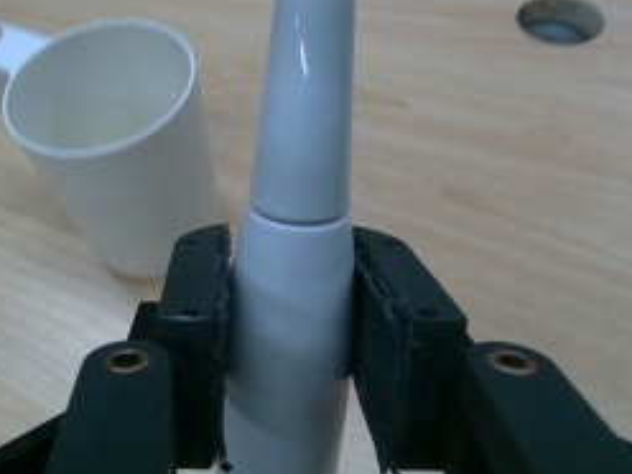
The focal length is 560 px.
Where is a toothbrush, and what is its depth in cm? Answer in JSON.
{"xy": [286, 380], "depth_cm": 9.0}
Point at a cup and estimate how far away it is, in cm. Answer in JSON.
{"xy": [90, 87], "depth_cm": 24.7}
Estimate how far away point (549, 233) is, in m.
0.258
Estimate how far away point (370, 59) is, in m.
0.340
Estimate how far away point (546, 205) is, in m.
0.267
